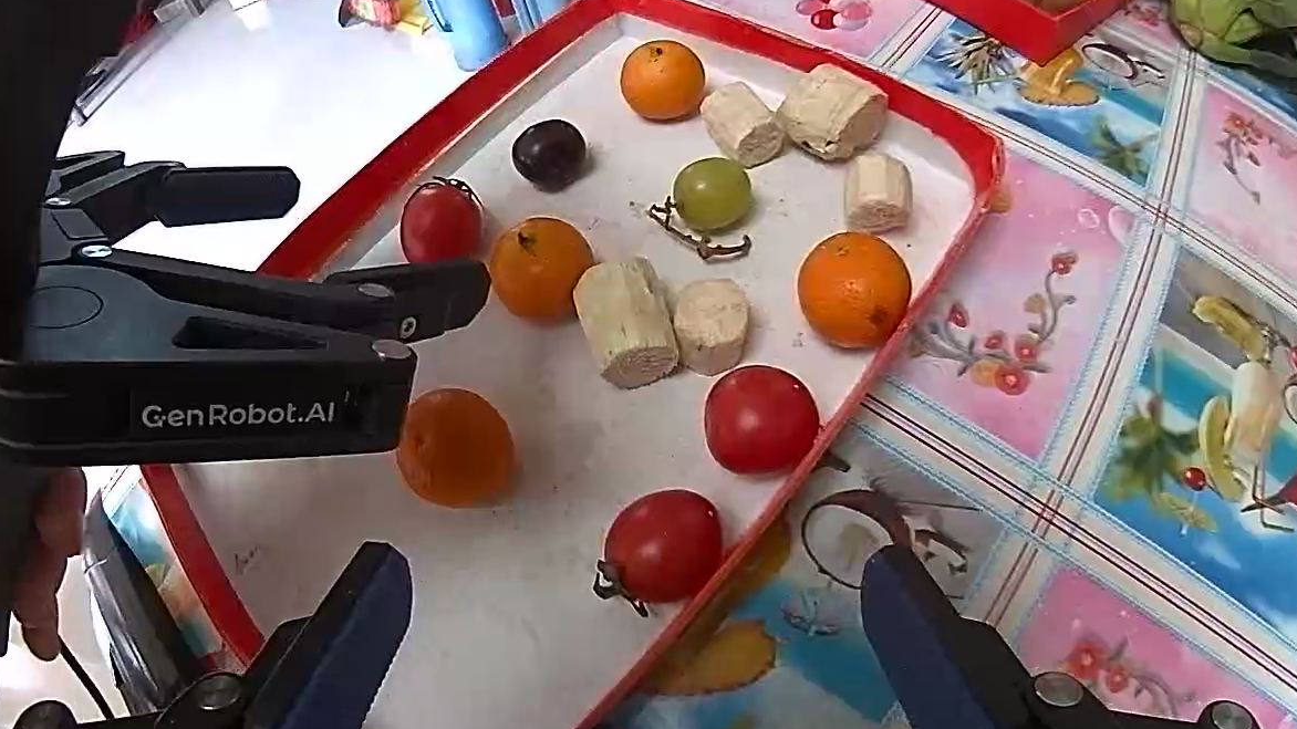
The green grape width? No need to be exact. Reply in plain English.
Looks like 1 inch.
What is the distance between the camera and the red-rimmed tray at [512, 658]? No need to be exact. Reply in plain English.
Its depth is about 7 inches.
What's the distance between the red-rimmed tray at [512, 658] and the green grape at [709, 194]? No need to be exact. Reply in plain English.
About 6 inches.
